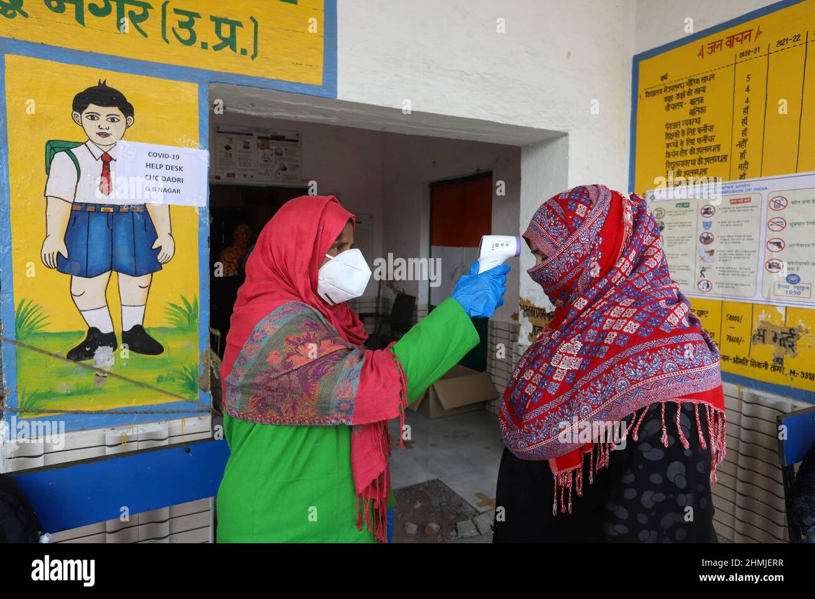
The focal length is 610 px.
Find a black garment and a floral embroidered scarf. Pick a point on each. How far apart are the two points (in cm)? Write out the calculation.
Black garment: pixel (617, 490), depth ≈ 126.1 cm
Floral embroidered scarf: pixel (311, 352), depth ≈ 135.8 cm
Offset in the image plane ≈ 70.1 cm
Depth offset = 135.8 - 126.1 = 9.7 cm
Total distance = √(offset in the image plane² + depth offset²) = √(70.1² + 9.7²) = 70.8 cm
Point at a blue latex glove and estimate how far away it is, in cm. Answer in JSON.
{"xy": [481, 290], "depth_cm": 155.1}
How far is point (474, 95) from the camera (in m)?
2.23
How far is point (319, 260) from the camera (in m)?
1.50
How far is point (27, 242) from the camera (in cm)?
160.1
